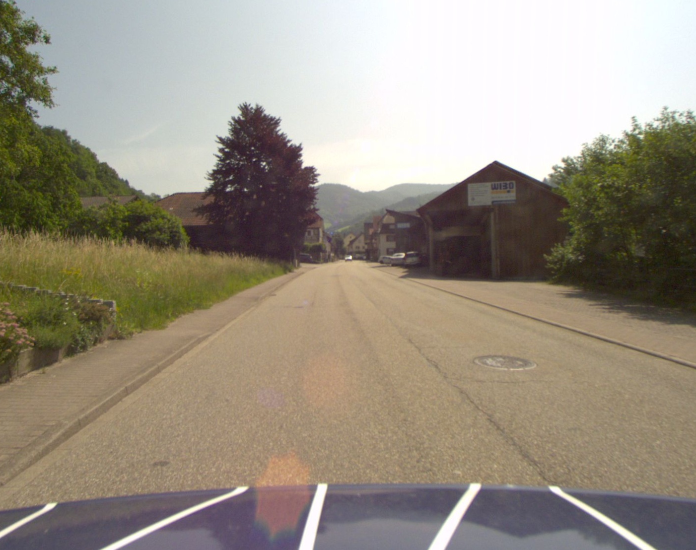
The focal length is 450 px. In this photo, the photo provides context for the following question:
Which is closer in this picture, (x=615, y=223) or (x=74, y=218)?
(x=615, y=223)

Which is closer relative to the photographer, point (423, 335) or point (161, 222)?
point (423, 335)

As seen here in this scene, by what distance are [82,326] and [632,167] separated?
14518mm

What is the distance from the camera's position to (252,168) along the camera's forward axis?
1427 inches

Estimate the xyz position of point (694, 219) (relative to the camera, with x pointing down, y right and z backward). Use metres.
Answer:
(-1.43, 8.74, -11.97)

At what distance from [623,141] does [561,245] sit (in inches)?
456

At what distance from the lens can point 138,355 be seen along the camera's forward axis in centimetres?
715

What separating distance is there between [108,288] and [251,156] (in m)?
29.5

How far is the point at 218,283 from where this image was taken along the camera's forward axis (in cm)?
1535

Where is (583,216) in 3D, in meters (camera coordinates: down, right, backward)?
(-2.38, 9.40, -18.75)

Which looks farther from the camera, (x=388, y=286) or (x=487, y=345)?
(x=388, y=286)

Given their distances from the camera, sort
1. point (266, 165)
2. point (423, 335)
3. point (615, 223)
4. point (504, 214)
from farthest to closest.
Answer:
point (266, 165) → point (504, 214) → point (615, 223) → point (423, 335)

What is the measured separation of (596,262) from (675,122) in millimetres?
7886

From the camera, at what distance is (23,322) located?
19.6ft

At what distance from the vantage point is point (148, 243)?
1486 inches

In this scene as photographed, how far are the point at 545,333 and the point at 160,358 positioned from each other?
748 centimetres

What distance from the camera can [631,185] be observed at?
14.5m

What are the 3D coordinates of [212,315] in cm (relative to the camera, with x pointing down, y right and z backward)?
(109, -375, -1214)

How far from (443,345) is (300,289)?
44.5 feet

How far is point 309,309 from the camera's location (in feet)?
45.0

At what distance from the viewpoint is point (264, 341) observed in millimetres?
8723

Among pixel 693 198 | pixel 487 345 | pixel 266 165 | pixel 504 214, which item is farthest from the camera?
pixel 266 165

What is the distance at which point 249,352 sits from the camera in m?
7.82
